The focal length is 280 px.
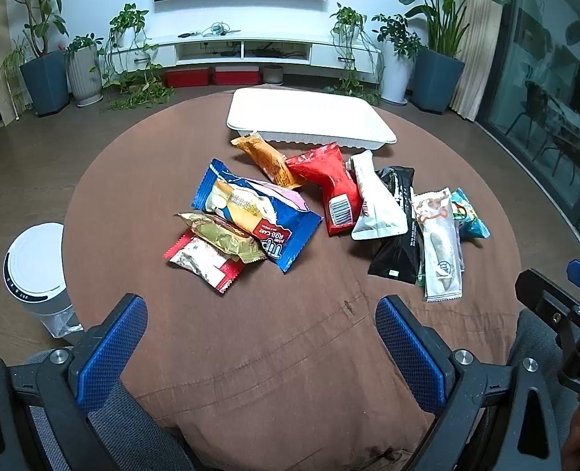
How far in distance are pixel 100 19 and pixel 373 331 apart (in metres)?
2.791

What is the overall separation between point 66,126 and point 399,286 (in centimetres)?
273.1

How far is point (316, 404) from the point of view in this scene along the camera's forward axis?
21.2 cm

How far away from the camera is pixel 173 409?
196mm

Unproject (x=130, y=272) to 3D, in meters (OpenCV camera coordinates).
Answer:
(-0.190, 0.047, 0.293)

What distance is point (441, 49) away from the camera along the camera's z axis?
6.328 ft

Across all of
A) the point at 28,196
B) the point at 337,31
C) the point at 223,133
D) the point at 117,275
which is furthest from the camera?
the point at 337,31

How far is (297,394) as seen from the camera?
0.218 m

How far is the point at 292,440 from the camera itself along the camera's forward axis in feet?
0.623

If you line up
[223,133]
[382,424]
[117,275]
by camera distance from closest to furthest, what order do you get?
[382,424], [117,275], [223,133]

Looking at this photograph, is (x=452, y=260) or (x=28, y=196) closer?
(x=452, y=260)

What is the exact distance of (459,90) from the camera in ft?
7.581

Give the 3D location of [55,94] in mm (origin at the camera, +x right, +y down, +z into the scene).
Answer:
(-2167, -1299, 1646)

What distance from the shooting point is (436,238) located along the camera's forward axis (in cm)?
32.4

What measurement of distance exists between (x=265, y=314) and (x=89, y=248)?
9.81 inches

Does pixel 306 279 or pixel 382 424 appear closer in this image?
pixel 382 424

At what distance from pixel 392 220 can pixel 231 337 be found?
220 mm

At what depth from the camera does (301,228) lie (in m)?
0.321

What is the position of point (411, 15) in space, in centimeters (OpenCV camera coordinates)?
(120.8, -200.6, 180.9)

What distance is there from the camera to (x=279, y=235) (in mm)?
322

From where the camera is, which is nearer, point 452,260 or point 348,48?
point 452,260

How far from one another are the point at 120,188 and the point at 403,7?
2.926 m

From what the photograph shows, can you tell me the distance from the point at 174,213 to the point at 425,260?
34.2 centimetres
